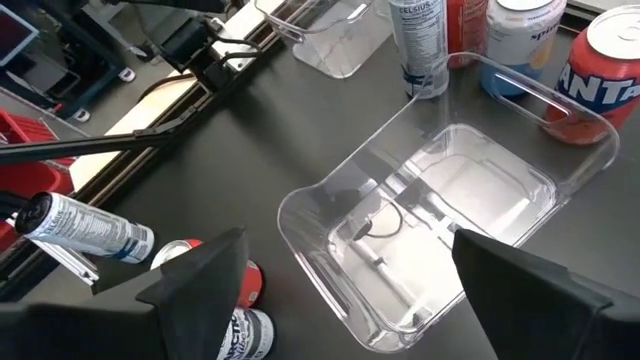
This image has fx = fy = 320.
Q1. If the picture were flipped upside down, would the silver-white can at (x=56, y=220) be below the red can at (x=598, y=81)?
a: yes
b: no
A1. b

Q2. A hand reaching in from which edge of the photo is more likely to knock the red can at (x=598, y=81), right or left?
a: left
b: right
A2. b

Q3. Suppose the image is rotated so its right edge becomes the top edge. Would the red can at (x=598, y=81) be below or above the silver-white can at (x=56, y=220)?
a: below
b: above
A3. b

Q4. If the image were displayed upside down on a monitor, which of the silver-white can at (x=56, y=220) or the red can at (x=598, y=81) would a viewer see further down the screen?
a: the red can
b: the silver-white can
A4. a

